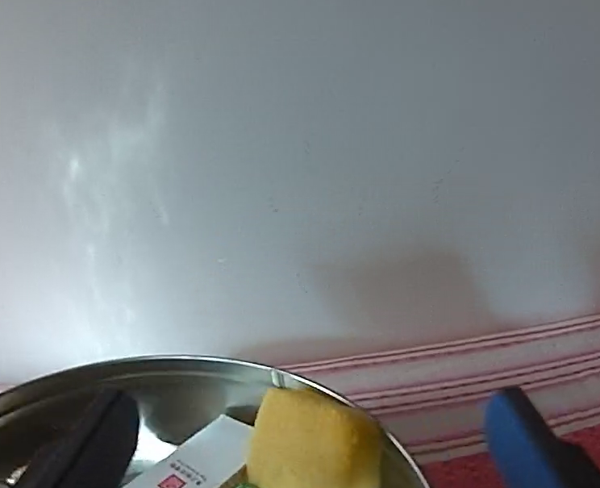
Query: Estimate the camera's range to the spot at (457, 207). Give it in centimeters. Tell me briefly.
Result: Close to 31.9 cm.
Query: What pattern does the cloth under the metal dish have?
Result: Pink and white stripes
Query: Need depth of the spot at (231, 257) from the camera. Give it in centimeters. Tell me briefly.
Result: Approximately 32.4 cm.
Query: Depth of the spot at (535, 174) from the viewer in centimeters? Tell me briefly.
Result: It's 31.2 cm away.
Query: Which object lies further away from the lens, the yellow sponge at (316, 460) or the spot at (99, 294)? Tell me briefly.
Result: The spot at (99, 294), it's more distant.
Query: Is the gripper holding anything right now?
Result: Nothing that can be seen
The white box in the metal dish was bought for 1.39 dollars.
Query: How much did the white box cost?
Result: The white box cost 1.39 dollars.
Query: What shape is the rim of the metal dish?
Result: The rim of the metal dish is curved, as if it were round.
